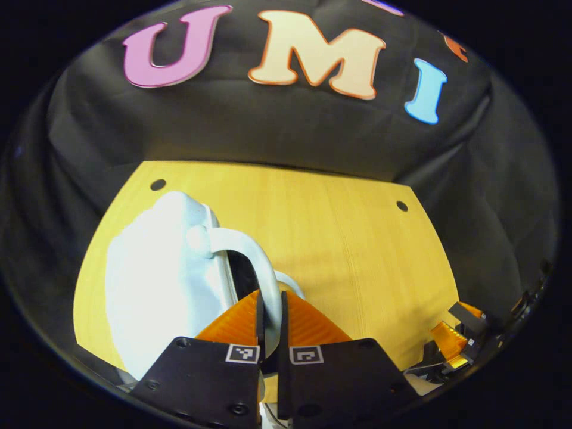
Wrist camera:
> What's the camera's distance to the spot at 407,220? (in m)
0.581 metres
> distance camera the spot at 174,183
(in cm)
50.2 centimetres
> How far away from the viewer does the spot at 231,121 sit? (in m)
0.446 metres
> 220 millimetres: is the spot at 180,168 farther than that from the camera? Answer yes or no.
yes
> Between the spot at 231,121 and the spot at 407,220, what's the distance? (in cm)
66.9 centimetres
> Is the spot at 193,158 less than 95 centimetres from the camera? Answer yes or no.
yes
